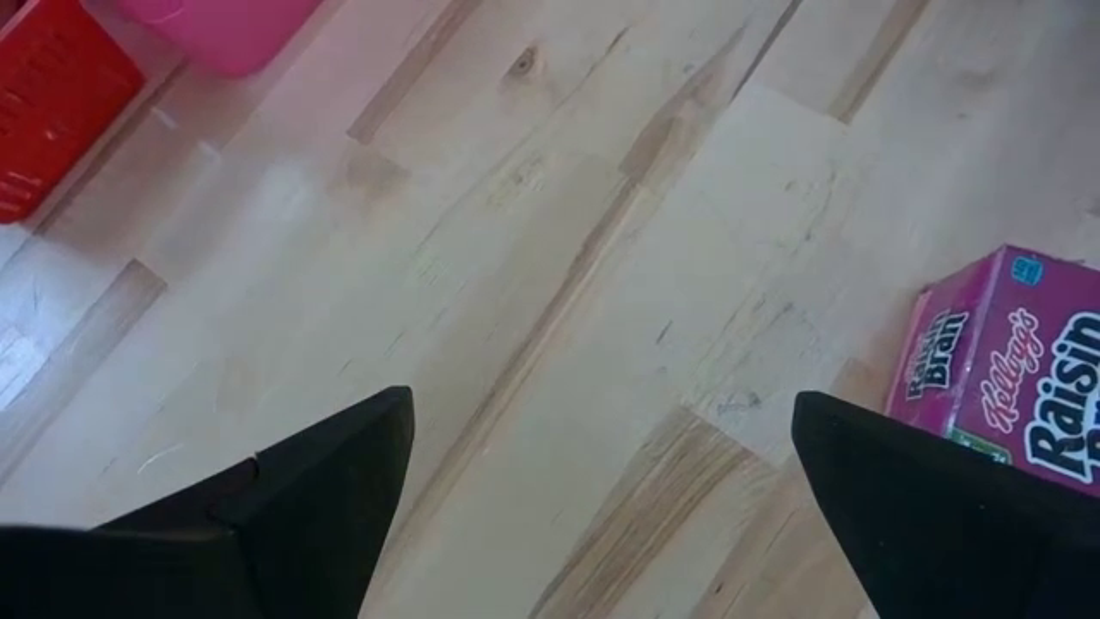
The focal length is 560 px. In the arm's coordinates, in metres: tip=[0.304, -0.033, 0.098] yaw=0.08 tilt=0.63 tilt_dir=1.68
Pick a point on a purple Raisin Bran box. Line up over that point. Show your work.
Purple Raisin Bran box: pixel (1016, 372)
Spot straight below the gripper: (590, 439)
Gap right in the picture ~ 0.118 m
Gap up in the picture ~ 0.015 m
Picture right, in the arm's axes = (cos(yaw), sin(yaw)) = (cos(0.08), sin(0.08)) = (0.997, 0.080)
Picture up, in the arm's axes = (-sin(yaw), cos(yaw)) = (-0.080, 0.997)
Move = gap right * picture right + gap up * picture up = 0.118 * (0.997, 0.080) + 0.015 * (-0.080, 0.997) = (0.116, 0.024) m
Goal = tip + move = (0.304, -0.033) + (0.116, 0.024) = (0.420, -0.009) m
Length of the move = sqrt(0.116**2 + 0.024**2) = 0.118 m
Already lined up (within 0.02 m)? 0.118 >= 0.02, so no
